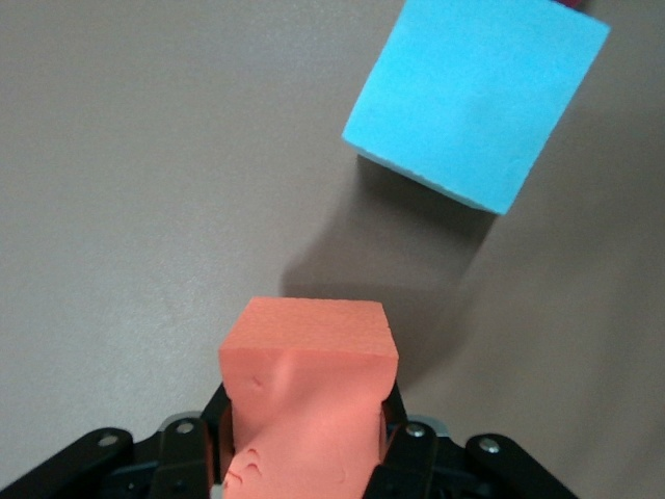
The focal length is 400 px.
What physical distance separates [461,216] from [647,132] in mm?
87

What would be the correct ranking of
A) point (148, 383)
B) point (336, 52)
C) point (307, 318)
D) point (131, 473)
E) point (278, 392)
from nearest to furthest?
point (131, 473) → point (278, 392) → point (307, 318) → point (336, 52) → point (148, 383)

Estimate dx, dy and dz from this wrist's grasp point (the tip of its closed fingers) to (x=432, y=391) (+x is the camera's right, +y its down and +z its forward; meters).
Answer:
(0.061, 0.009, 0.044)

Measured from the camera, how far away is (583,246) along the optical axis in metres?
0.188

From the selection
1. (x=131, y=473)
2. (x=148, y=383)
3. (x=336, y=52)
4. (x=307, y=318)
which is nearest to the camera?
(x=131, y=473)

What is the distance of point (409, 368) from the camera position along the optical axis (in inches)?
8.08

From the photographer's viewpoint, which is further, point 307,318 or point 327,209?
point 327,209

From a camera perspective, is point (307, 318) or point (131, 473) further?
point (307, 318)

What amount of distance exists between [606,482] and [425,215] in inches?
6.81

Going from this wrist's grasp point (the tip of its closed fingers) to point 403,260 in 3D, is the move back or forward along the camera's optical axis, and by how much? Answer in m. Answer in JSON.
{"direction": "forward", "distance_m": 0.030}

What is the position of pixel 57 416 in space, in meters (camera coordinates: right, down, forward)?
(-0.157, 0.091, 0.225)

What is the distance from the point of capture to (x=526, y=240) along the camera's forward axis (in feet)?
0.620

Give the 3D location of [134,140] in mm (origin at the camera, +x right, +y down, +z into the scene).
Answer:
(-95, -54, 190)

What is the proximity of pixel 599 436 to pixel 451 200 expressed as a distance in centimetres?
14.6

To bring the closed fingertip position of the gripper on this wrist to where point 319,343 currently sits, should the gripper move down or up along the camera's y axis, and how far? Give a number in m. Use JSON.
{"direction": "up", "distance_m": 0.033}

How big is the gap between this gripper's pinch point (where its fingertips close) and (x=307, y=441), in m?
0.030

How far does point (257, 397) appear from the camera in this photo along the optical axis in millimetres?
130

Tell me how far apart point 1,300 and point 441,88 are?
0.239 metres

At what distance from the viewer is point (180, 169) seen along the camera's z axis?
7.54 inches

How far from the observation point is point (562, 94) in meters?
0.121

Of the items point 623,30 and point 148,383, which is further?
point 148,383

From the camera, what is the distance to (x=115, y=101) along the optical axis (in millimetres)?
186

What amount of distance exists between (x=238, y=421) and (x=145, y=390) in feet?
0.371

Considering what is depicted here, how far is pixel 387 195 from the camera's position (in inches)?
7.42

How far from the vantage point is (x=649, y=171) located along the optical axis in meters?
0.179

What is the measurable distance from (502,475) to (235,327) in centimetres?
9.2

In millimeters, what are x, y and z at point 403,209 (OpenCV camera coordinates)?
(32, -21, 189)
